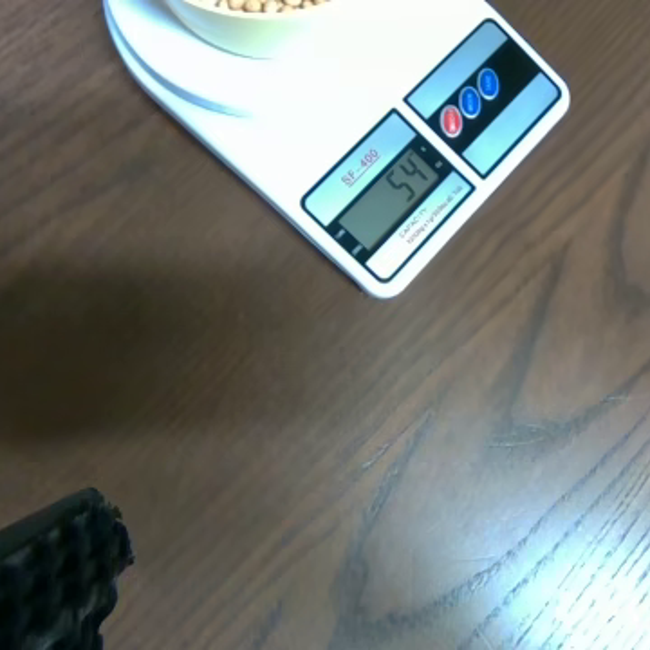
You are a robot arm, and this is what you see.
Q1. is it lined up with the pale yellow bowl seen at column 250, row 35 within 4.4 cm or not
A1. No.

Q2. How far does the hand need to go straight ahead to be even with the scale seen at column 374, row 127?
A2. 22.1 cm.

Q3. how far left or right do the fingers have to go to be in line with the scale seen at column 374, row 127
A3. Left: 1.3 cm.

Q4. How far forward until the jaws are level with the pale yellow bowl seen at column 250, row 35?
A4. 19.3 cm.

